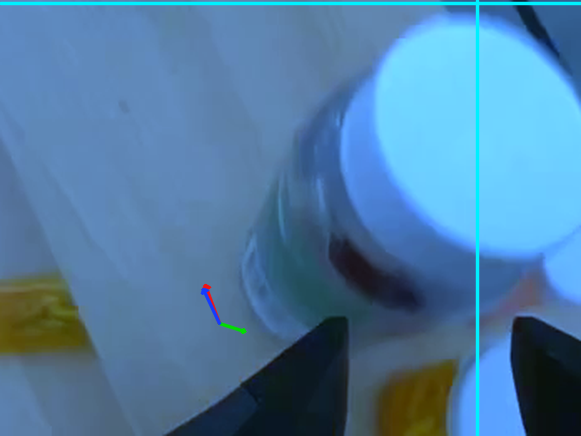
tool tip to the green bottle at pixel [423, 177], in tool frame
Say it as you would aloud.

two millimetres to the left / thirty-seven millimetres up / five millimetres back

